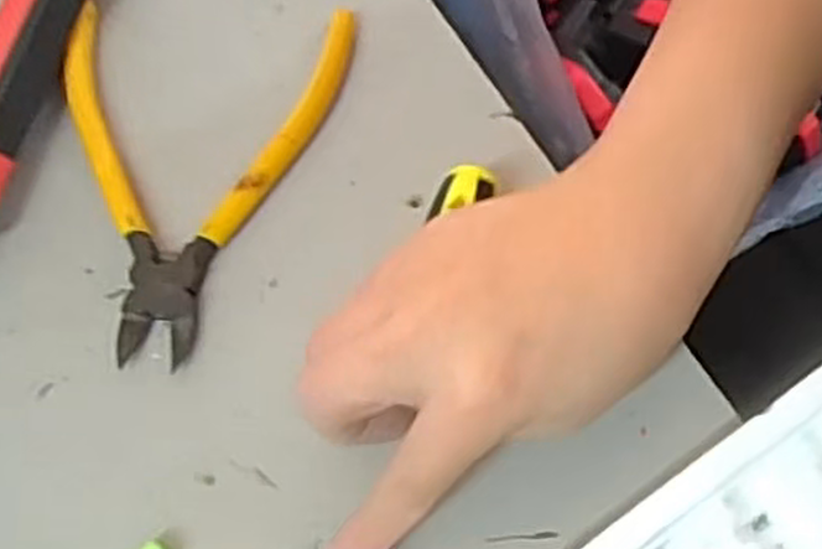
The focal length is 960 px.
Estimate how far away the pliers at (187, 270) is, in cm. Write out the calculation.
Opposite edges: (354, 13), (120, 367)
Real size across the line of sight ≈ 15.5 cm
Size in the image = √((354 - 120)² + (367 - 13)²) = 424 px
Depth = focal length × real size / size in the image = 960 × 15.5 / 424 = 35.1 cm
